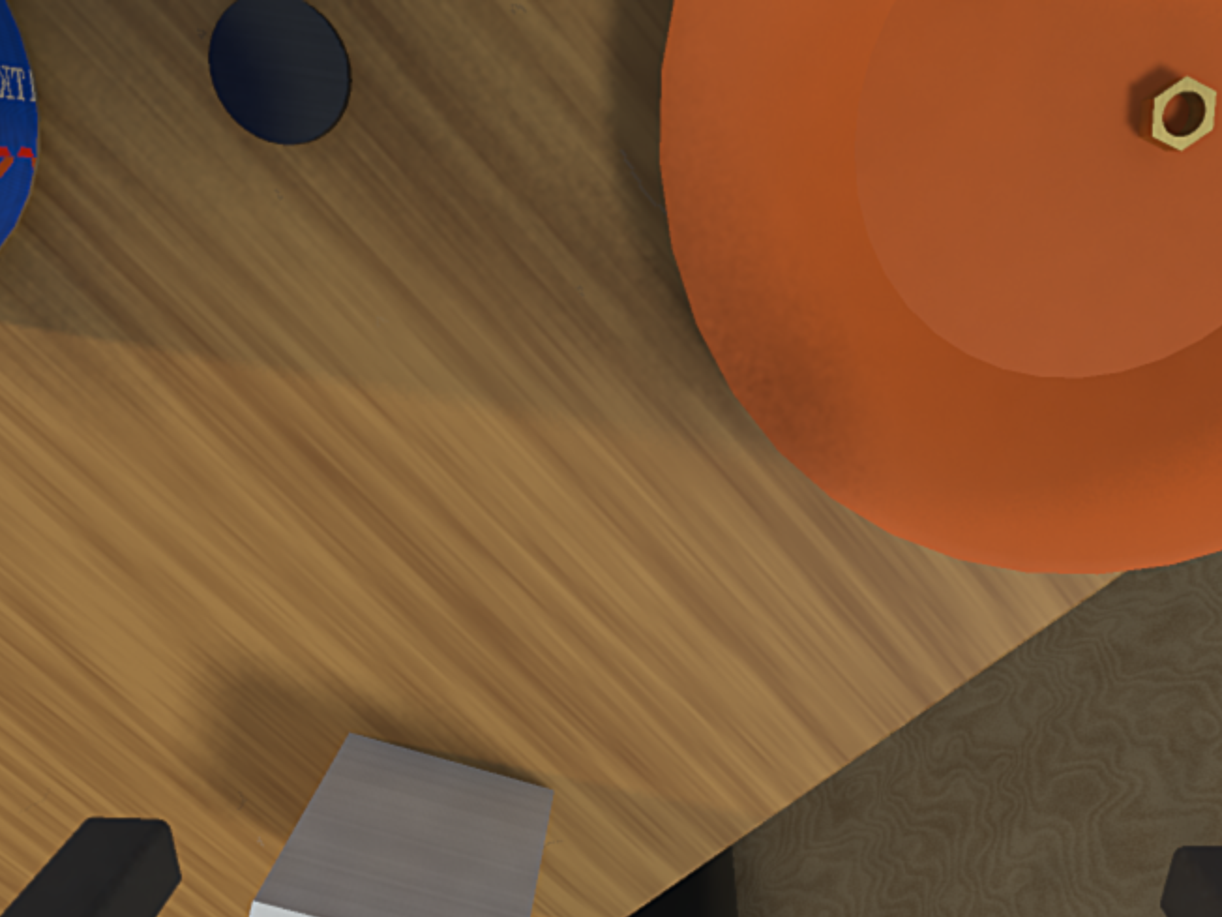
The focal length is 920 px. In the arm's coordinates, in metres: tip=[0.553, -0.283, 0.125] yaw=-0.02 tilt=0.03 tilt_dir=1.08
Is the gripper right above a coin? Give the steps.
Coin: pixel (280, 70)
Spot straight below the gripper: (670, 550)
Gap right in the image: about -0.067 m
Gap up in the image: about 0.086 m
Image right, in the arm's axes = (cos(yaw), sin(yaw)) = (cos(-0.02), sin(-0.02)) = (1.000, -0.020)
Image up, in the arm's axes = (-sin(yaw), cos(yaw)) = (0.020, 1.000)
Move = gap right * image right + gap up * image up = -0.067 * (1.000, -0.020) + 0.086 * (0.020, 1.000) = (-0.065, 0.087) m
Target = tip + move = (0.553, -0.283) + (-0.065, 0.087) = (0.488, -0.196) m
Length of the move = sqrt((-0.065)^2 + 0.087^2) = 0.109 m
Lined up (within 0.02 m)? 0.109 >= 0.02, so no
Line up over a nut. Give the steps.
Nut: pixel (1196, 113)
Spot straight below the gripper: (670, 550)
Gap right in the image: about 0.084 m
Gap up in the image: about 0.082 m
Image right, in the arm's axes = (cos(yaw), sin(yaw)) = (cos(-0.02), sin(-0.02)) = (1.000, -0.020)
Image up, in the arm's axes = (-sin(yaw), cos(yaw)) = (0.020, 1.000)
Move = gap right * image right + gap up * image up = 0.084 * (1.000, -0.020) + 0.082 * (0.020, 1.000) = (0.086, 0.080) m
Target = tip + move = (0.553, -0.283) + (0.086, 0.080) = (0.639, -0.203) m
Length of the move = sqrt(0.086^2 + 0.080^2) = 0.117 m
Lined up before the move (within 0.02 m)? 0.117 >= 0.02, so no
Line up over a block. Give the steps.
Block: pixel (398, 891)
Spot straight below the gripper: (670, 550)
Gap right in the image: about -0.048 m
Gap up in the image: about -0.051 m
Image right, in the arm's axes = (cos(yaw), sin(yaw)) = (cos(-0.02), sin(-0.02)) = (1.000, -0.020)
Image up, in the arm's axes = (-sin(yaw), cos(yaw)) = (0.020, 1.000)
Move = gap right * image right + gap up * image up = -0.048 * (1.000, -0.020) + (-0.051) * (0.020, 1.000) = (-0.049, -0.050) m
Target = tip + move = (0.553, -0.283) + (-0.049, -0.050) = (0.504, -0.333) m
Length of the move = sqrt((-0.049)^2 + (-0.050)^2) = 0.070 m
Lined up before the move (within 0.02 m)? 0.070 >= 0.02, so no
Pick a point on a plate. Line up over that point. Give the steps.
Plate: pixel (1020, 263)
Spot straight below the gripper: (670, 550)
Gap right in the image: about 0.060 m
Gap up in the image: about 0.057 m
Image right, in the arm's axes = (cos(yaw), sin(yaw)) = (cos(-0.02), sin(-0.02)) = (1.000, -0.020)
Image up, in the arm's axes = (-sin(yaw), cos(yaw)) = (0.020, 1.000)
Move = gap right * image right + gap up * image up = 0.060 * (1.000, -0.020) + 0.057 * (0.020, 1.000) = (0.061, 0.056) m
Target = tip + move = (0.553, -0.283) + (0.061, 0.056) = (0.614, -0.227) m
Length of the move = sqrt(0.061^2 + 0.056^2) = 0.083 m
Lined up before the move (within 0.02 m)? 0.083 >= 0.02, so no
